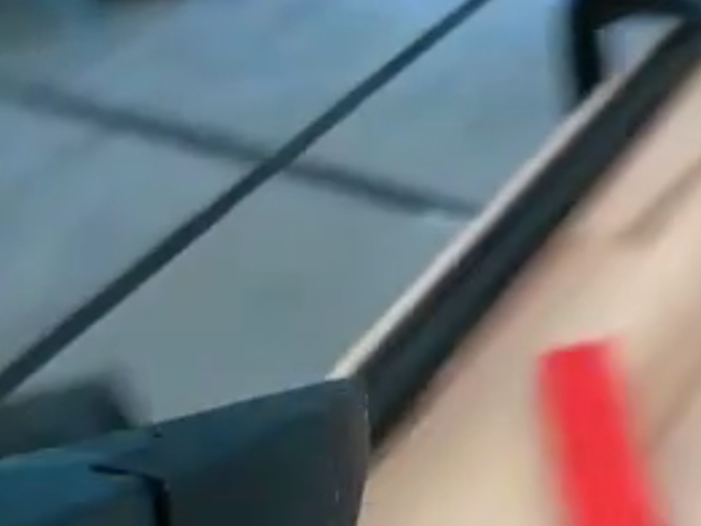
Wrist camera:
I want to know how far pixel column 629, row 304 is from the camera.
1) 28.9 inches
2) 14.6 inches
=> 2) 14.6 inches
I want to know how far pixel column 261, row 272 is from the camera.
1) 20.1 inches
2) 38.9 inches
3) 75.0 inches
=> 3) 75.0 inches
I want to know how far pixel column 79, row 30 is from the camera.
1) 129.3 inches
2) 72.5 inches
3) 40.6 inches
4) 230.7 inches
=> 1) 129.3 inches
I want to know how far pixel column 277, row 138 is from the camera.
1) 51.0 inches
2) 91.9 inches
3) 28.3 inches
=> 2) 91.9 inches
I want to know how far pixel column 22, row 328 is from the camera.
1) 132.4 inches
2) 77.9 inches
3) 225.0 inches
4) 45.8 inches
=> 2) 77.9 inches
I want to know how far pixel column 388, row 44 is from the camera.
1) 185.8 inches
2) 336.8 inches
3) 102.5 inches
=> 3) 102.5 inches
